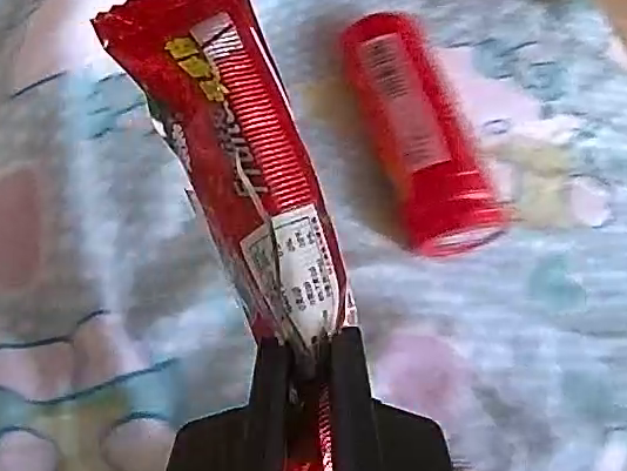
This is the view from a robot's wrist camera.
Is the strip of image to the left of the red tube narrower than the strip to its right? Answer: no
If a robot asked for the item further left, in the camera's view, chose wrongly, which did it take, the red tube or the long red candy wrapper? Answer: the red tube
